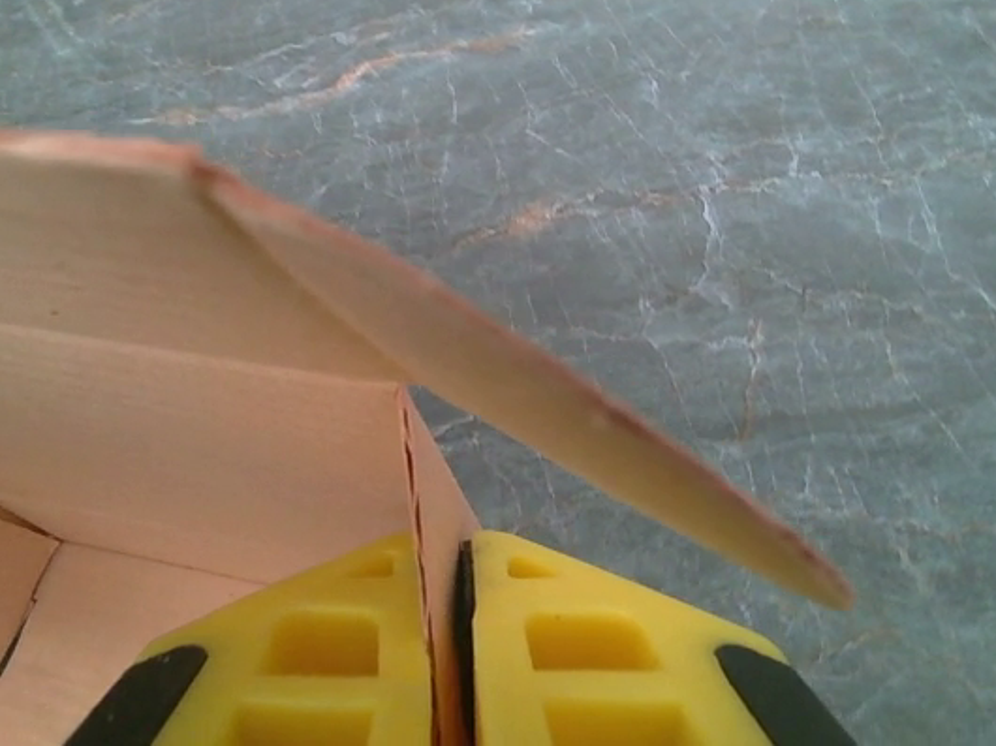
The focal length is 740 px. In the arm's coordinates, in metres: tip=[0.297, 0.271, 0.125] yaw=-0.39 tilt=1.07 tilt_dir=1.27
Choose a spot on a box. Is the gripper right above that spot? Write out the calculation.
Box: pixel (132, 374)
Spot straight below the gripper: (533, 678)
Offset right in the picture ≈ -0.042 m
Offset up in the picture ≈ 0.023 m
Picture right, in the arm's axes = (cos(yaw), sin(yaw)) = (cos(-0.39), sin(-0.39)) = (0.925, -0.380)
Picture up, in the arm's axes = (-sin(yaw), cos(yaw)) = (0.380, 0.925)
Move = offset right × picture right + offset up × picture up = -0.042 × (0.925, -0.380) + 0.023 × (0.380, 0.925) = (-0.030, 0.037) m
Target = tip + move = (0.297, 0.271) + (-0.030, 0.037) = (0.267, 0.308) m
Distance to move = √((-0.030)² + 0.037²) = 0.048 m
Lined up (within 0.02 m)? 0.048 ≥ 0.02, so no
